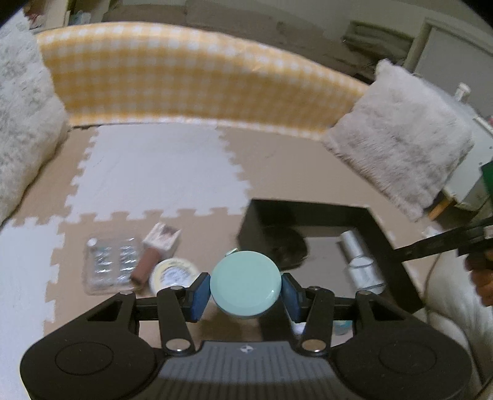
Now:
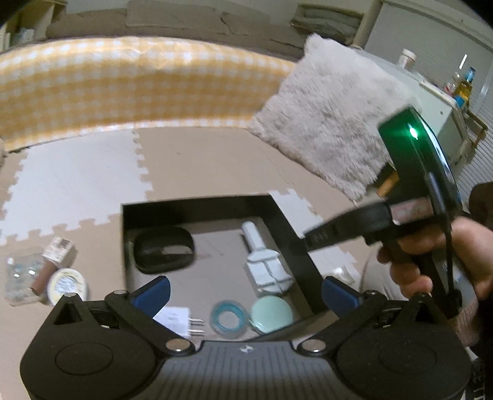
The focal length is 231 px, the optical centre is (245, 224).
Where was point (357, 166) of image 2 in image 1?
[419, 189]
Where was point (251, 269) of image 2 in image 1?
[353, 273]
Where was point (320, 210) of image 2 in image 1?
[391, 226]
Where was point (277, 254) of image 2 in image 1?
[374, 262]
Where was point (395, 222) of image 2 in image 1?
[486, 237]
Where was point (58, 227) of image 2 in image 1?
[152, 213]
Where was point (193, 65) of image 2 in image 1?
[284, 73]
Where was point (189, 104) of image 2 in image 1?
[273, 111]
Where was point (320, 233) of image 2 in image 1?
[435, 243]
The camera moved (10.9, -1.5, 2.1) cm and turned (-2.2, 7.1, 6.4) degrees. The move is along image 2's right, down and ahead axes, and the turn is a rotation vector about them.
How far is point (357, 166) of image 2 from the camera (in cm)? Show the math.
In image 1: (419, 189)
Lens distortion: too large to triangulate
Estimated depth ≈ 49.3 cm
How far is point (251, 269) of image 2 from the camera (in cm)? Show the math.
In image 1: (353, 273)
Lens distortion: too large to triangulate
Estimated depth ≈ 28.5 cm
